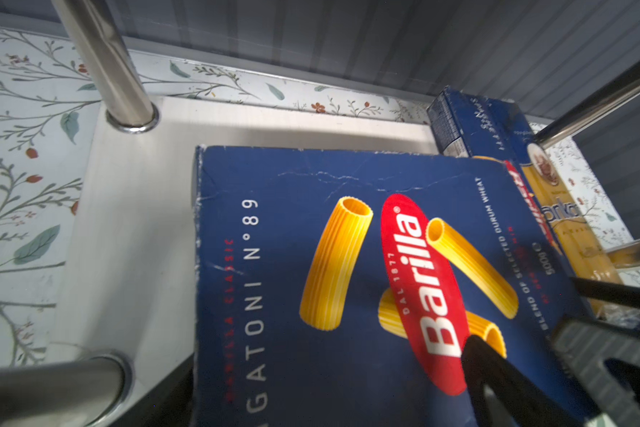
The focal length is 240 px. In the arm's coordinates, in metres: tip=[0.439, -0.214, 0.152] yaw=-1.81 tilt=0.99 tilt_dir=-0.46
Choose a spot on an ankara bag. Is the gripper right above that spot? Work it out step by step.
Ankara bag: at (571, 234)
Going straight down, the gripper lands at: (341, 351)
Gap right in the image ≈ 0.265 m
Gap up in the image ≈ 0.095 m
Image right, in the arm's axes = (cos(yaw), sin(yaw)) = (cos(-1.81), sin(-1.81)) = (-0.237, -0.972)
Image up, in the arm's axes = (-sin(yaw), cos(yaw)) = (0.972, -0.237)
Move = gap right × image right + gap up × image up = 0.265 × (-0.237, -0.972) + 0.095 × (0.972, -0.237) = (0.030, -0.280) m
New position = tip + move = (0.439, -0.214) + (0.030, -0.280) = (0.469, -0.494) m
Distance to move = √(0.030² + (-0.280)²) = 0.282 m
Lined up (within 0.02 m)? 0.282 ≥ 0.02, so no
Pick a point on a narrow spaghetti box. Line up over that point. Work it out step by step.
Narrow spaghetti box: at (480, 124)
Going straight down, the gripper lands at: (341, 351)
Gap right in the image ≈ 0.160 m
Gap up in the image ≈ 0.189 m
Image right, in the arm's axes = (cos(yaw), sin(yaw)) = (cos(-1.81), sin(-1.81)) = (-0.237, -0.972)
Image up, in the arm's axes = (-sin(yaw), cos(yaw)) = (0.972, -0.237)
Move = gap right × image right + gap up × image up = 0.160 × (-0.237, -0.972) + 0.189 × (0.972, -0.237) = (0.146, -0.200) m
New position = tip + move = (0.439, -0.214) + (0.146, -0.200) = (0.585, -0.414) m
Distance to move = √(0.146² + (-0.200)²) = 0.248 m
Lined up to begin with (within 0.02 m)? 0.248 ≥ 0.02, so no
